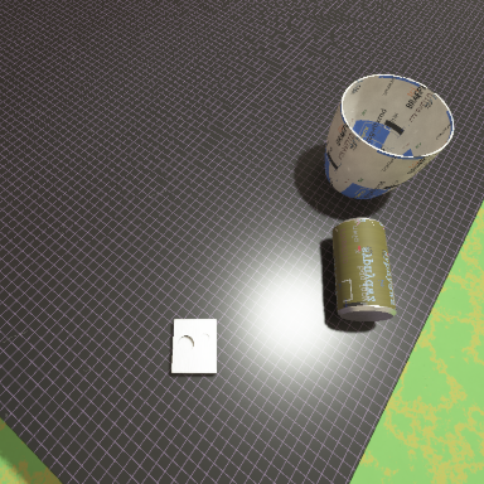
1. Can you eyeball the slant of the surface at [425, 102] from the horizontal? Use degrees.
about 89 deg
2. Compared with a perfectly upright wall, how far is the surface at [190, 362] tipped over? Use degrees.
about 90 deg
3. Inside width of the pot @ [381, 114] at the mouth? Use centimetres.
about 13.8 centimetres
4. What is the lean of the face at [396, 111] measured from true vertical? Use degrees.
about 5 deg
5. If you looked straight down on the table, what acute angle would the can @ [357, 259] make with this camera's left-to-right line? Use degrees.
about 87 deg
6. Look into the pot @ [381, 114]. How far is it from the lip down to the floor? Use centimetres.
about 11.7 centimetres
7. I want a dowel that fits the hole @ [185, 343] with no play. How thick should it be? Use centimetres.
about 2.0 centimetres
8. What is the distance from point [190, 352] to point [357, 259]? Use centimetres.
about 23.2 centimetres
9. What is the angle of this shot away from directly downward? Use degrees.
about 25 deg
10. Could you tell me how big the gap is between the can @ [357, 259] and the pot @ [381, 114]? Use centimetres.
about 5.4 centimetres
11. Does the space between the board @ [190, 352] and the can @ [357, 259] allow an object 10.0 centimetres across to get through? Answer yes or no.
yes
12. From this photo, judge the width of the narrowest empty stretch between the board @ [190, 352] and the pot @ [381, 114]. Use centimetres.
about 26.7 centimetres
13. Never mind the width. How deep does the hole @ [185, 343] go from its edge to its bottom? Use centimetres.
about 0.9 centimetres
